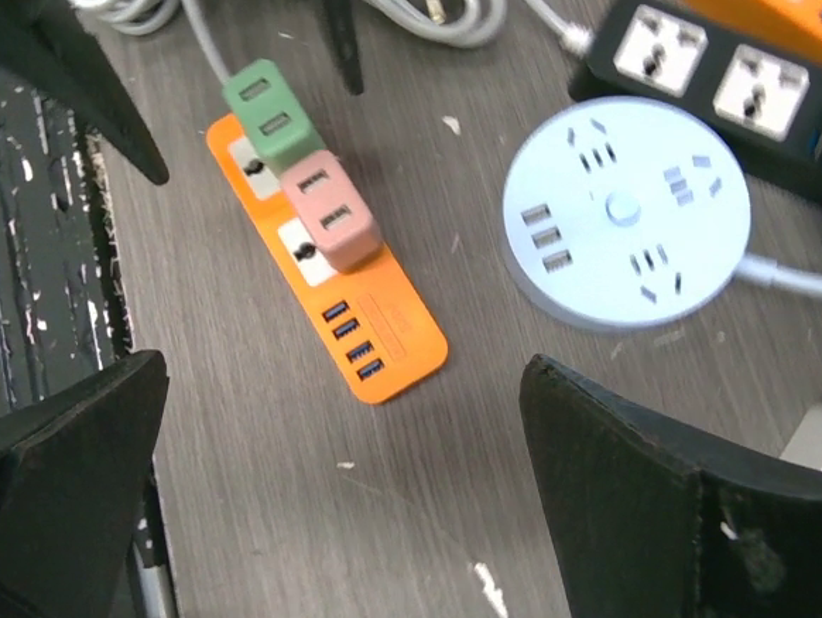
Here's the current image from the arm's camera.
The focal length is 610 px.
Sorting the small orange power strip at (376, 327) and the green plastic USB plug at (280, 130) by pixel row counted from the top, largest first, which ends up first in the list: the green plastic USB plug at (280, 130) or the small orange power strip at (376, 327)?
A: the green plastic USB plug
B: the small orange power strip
B
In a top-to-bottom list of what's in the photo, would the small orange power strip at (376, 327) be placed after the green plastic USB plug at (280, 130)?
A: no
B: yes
B
